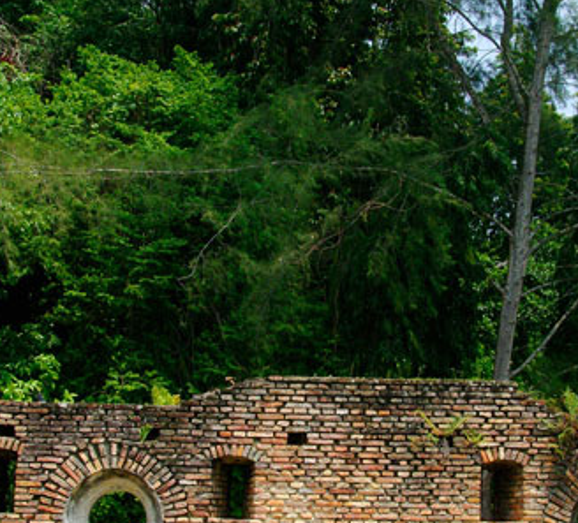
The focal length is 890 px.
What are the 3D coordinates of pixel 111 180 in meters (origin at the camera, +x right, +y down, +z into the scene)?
(-2.27, -1.03, 11.80)

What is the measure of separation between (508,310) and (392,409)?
4.16m

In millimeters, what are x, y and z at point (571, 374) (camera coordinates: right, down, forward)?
(4363, 1734, 13429)

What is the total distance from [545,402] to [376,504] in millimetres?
1941

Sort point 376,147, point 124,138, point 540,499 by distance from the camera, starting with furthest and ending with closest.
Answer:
point 124,138 > point 376,147 > point 540,499

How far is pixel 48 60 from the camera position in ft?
58.0

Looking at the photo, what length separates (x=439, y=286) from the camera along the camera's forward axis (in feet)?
40.8

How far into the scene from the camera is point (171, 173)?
1163cm

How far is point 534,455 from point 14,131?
8.25 meters

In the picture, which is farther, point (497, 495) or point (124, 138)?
point (124, 138)

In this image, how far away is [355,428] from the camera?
8.15m

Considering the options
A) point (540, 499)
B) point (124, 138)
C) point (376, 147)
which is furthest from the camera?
point (124, 138)

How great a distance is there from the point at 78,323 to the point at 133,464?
4952 millimetres

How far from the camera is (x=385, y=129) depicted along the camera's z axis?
43.5ft

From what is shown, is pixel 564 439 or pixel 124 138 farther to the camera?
pixel 124 138

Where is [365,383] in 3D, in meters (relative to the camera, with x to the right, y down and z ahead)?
(0.72, 1.14, 8.28)

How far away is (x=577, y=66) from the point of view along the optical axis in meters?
12.4

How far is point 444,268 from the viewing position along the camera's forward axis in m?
12.9

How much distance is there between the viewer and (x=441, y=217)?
12.1 meters

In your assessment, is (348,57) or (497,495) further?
(348,57)

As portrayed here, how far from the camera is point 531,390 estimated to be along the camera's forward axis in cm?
1186

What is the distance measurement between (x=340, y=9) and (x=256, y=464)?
356 inches

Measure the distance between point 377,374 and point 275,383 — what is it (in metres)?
4.83
